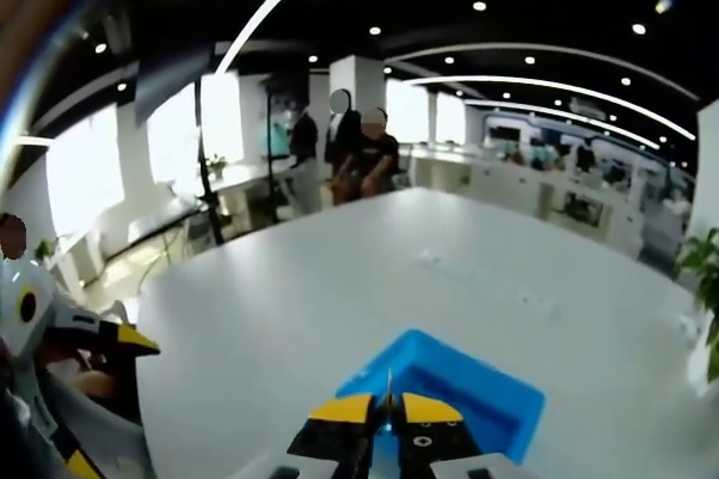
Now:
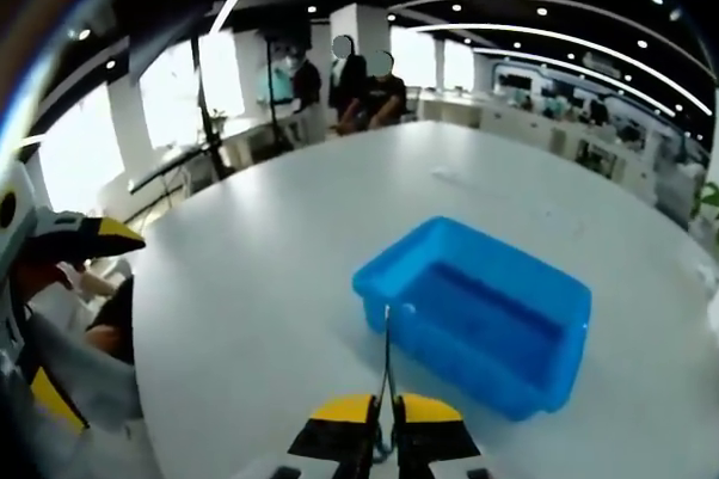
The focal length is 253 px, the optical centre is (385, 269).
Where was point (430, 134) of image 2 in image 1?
[419, 207]
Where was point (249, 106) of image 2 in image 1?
[248, 153]
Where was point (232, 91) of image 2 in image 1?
[233, 137]
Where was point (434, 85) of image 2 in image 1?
[426, 139]
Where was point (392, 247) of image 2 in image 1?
[371, 362]
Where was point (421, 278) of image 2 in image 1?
[397, 380]
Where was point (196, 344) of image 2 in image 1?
[205, 421]
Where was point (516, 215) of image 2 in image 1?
[492, 305]
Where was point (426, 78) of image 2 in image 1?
[419, 132]
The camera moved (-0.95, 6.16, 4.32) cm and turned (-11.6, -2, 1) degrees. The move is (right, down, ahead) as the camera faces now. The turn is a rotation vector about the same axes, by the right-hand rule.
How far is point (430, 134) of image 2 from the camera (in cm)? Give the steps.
Same point in image 1: (419, 207)
Lens distortion: too large to triangulate
Estimated depth: about 76.0 cm
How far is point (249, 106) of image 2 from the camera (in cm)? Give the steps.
Same point in image 1: (248, 153)
Lens distortion: too large to triangulate
Estimated depth: about 280.3 cm
